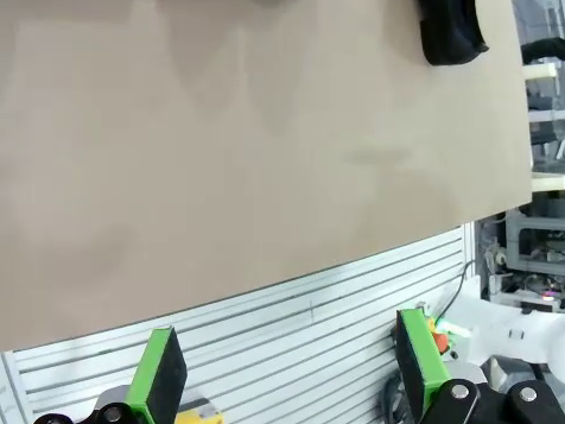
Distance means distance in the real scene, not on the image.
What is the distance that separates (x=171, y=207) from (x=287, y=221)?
0.484 ft

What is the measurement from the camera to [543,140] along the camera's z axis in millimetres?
2410

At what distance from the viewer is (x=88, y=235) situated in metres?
0.382

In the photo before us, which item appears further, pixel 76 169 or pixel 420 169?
pixel 420 169

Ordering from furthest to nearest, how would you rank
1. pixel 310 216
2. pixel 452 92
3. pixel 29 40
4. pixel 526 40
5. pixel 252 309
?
pixel 526 40
pixel 452 92
pixel 252 309
pixel 310 216
pixel 29 40

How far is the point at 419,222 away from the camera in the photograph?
666 mm

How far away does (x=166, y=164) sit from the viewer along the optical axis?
425 mm

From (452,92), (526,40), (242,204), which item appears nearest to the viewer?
(242,204)

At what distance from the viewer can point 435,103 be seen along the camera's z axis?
26.76 inches

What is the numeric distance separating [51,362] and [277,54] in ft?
1.588

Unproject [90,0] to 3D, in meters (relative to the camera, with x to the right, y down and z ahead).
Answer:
(-0.189, -0.208, 0.361)

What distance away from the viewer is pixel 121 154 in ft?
1.301

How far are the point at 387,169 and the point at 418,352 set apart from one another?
1.710 feet

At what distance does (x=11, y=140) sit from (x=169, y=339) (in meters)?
0.304

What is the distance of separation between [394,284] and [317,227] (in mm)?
374

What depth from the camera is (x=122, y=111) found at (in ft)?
1.290

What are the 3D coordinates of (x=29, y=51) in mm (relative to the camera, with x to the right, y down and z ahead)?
(-235, -149, 334)

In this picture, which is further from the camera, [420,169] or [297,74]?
[420,169]

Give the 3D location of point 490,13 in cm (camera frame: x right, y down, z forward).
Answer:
(45.6, -43.4, 80.0)

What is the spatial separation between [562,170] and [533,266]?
0.655 metres

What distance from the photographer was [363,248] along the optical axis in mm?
595

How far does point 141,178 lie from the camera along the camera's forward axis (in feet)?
1.347

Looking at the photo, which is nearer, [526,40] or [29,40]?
[29,40]
